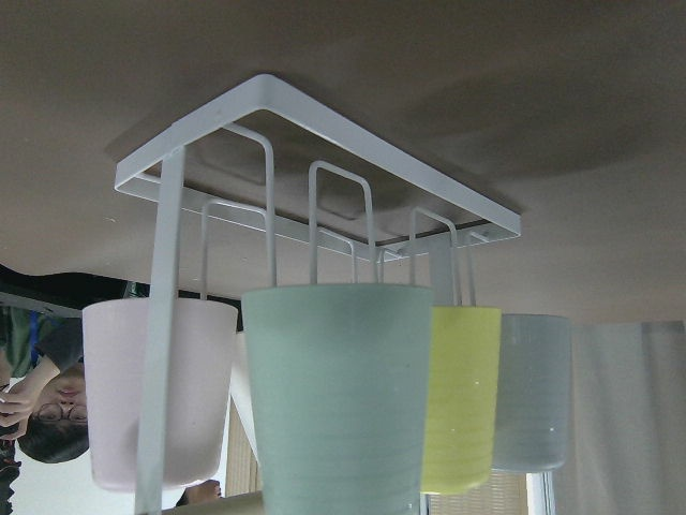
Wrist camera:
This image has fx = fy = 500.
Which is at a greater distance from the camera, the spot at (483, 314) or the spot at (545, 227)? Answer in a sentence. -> The spot at (545, 227) is deeper.
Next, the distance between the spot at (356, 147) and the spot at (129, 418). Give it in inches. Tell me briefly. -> About 5.9 inches apart.
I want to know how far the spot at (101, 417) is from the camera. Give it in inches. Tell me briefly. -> About 8.4 inches.
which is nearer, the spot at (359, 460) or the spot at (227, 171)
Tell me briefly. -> The spot at (359, 460), it seems.
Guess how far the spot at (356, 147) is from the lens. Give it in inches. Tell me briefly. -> Approximately 8.7 inches.
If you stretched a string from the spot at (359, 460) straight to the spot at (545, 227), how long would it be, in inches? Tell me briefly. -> Roughly 10.6 inches.
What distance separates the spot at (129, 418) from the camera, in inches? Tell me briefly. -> Around 8.2 inches.
